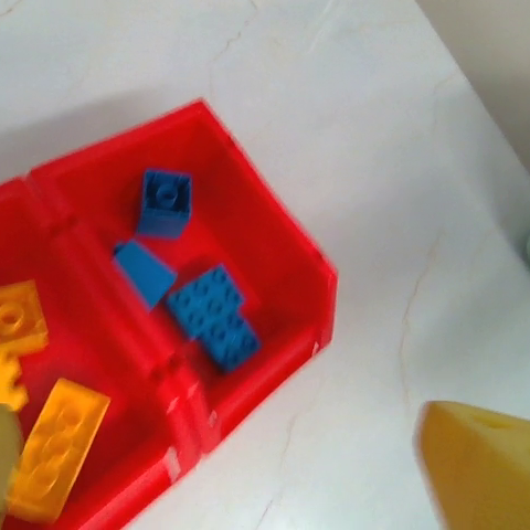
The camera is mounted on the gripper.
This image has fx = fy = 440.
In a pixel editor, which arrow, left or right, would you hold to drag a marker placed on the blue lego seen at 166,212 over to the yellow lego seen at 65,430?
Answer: Left
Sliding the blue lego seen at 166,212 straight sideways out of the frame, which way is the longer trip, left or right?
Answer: Right
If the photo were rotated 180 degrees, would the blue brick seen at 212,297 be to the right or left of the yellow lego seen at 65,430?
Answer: Left
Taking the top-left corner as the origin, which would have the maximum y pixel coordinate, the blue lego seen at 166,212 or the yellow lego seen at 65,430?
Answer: The yellow lego
